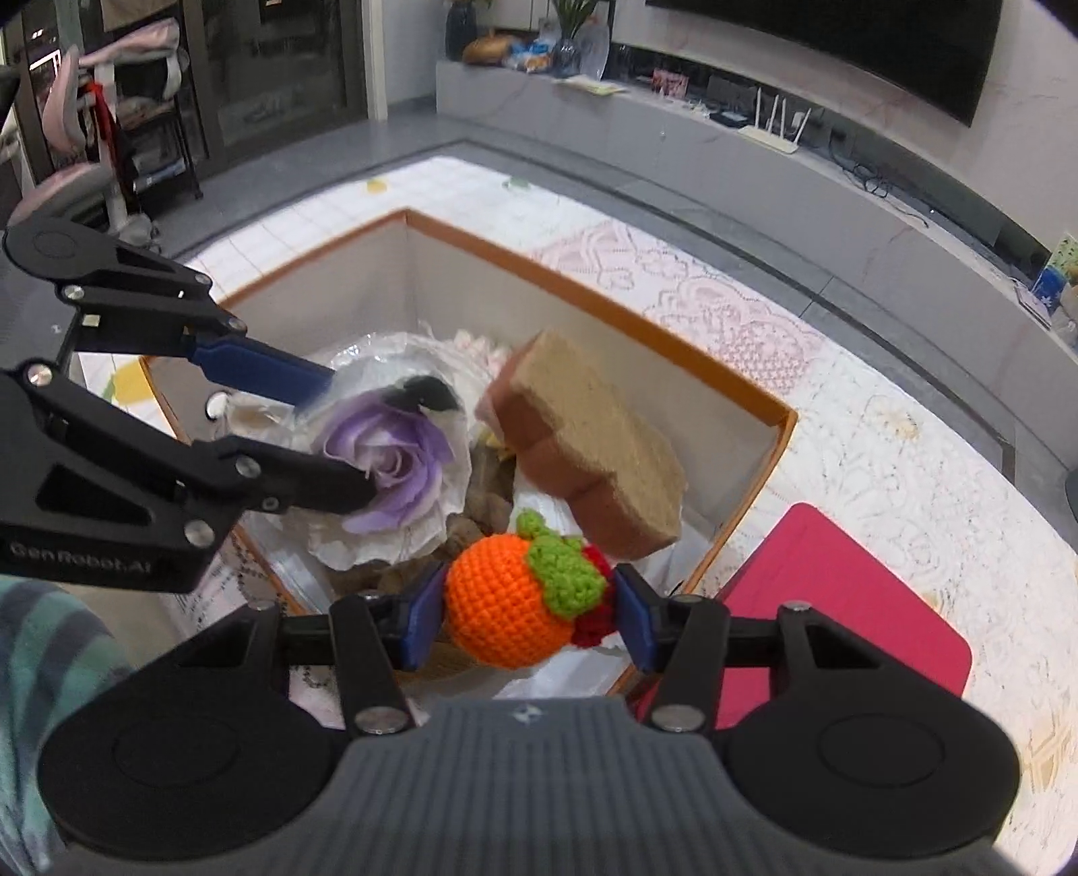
Consider two statements: the sponge at 566,424 is to the right of the purple bloom at 402,448, and the sponge at 566,424 is to the left of the purple bloom at 402,448. Which statement holds, the second claim or the first claim?
Answer: The first claim.
Going sideways from the left border of the picture to the purple bloom at 402,448, would the path cross the sponge at 566,424's horizontal position?
Answer: No.
